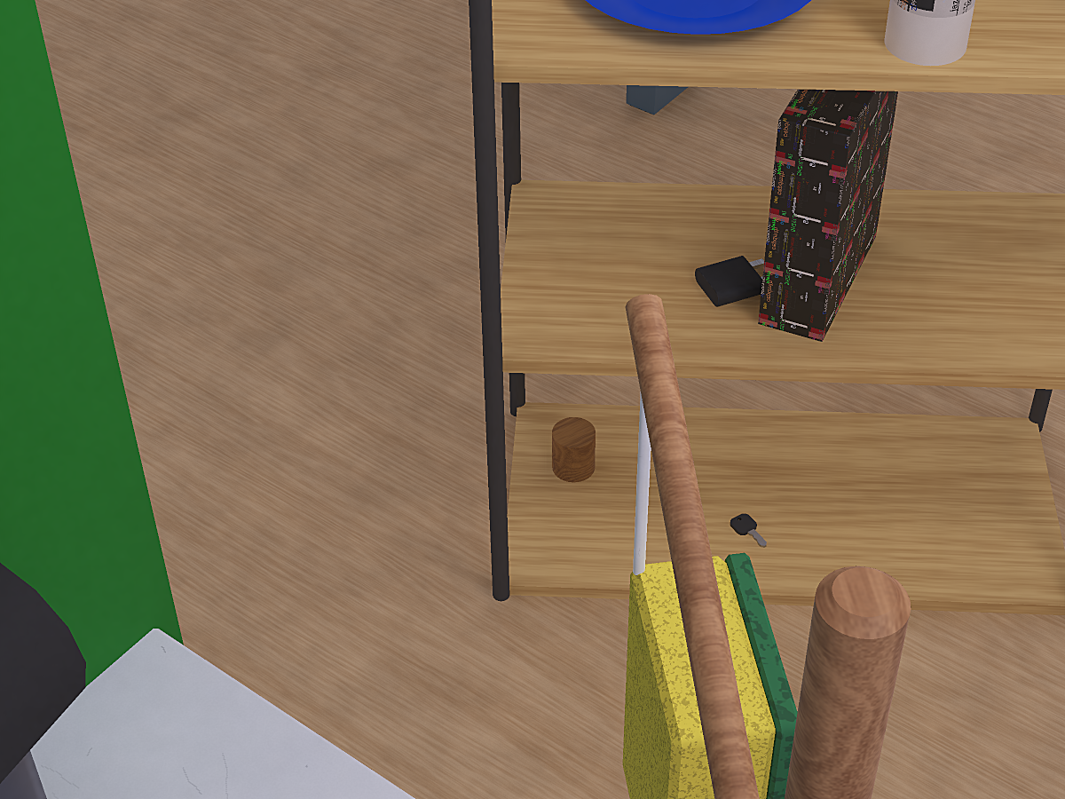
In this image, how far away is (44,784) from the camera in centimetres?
65.1

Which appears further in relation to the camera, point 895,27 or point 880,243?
point 880,243

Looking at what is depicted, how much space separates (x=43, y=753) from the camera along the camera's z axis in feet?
2.168

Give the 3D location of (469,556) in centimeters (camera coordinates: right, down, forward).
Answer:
(-6.2, 15.3, 174.7)

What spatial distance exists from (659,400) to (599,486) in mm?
1417

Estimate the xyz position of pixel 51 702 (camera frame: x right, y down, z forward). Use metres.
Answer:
(-0.134, 0.084, 0.495)

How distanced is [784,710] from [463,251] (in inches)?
66.91

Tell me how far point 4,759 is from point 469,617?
1.214 metres

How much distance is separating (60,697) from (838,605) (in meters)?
0.325

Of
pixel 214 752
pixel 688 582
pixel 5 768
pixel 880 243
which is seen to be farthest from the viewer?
pixel 880 243

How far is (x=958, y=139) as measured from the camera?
224.4 cm

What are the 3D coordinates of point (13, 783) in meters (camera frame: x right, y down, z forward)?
(-0.147, 0.109, 0.506)

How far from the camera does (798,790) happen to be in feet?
0.842

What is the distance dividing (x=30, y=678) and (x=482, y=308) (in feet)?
3.239

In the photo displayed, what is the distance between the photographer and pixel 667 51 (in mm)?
1313

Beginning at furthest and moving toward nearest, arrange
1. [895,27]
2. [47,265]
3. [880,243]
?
[880,243], [895,27], [47,265]

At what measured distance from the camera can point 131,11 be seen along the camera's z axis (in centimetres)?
248.7

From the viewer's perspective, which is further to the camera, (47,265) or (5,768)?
(47,265)

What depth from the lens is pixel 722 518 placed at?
1.761 metres

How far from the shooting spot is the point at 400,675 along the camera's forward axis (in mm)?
1642

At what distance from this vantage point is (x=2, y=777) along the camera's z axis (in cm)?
49.0

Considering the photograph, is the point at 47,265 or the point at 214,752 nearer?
the point at 47,265

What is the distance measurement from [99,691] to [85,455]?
0.108m
